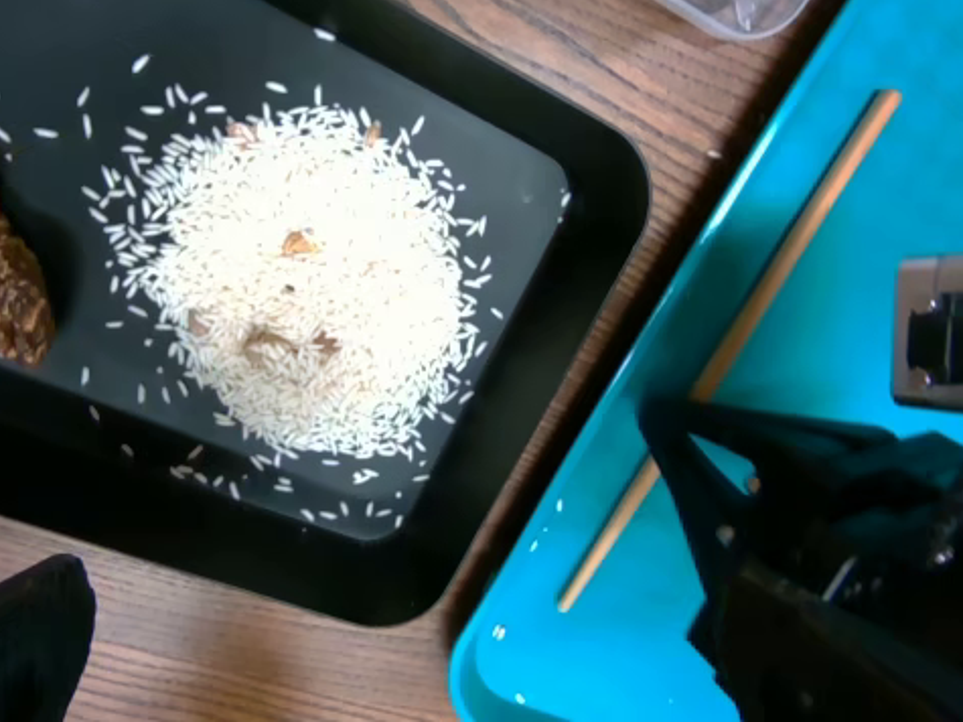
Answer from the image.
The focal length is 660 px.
<question>What is the separation between the fingertips and the teal tray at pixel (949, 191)?</question>
<answer>28.8cm</answer>
